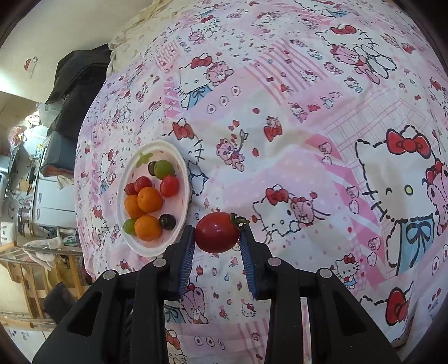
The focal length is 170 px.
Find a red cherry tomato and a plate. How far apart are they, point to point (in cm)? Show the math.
Red cherry tomato: at (216, 232), depth ≈ 11.5 cm
Plate: at (183, 179), depth ≈ 23.7 cm
Gap across the image ≈ 6.2 cm
Depth gap = 23.7 - 11.5 = 12.2 cm
Straight-line distance = √(gap across the image² + depth gap²) = √(6.2² + 12.2²) = 13.7 cm
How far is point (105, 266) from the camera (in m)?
0.315
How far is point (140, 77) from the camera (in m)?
0.405
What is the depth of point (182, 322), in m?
0.189
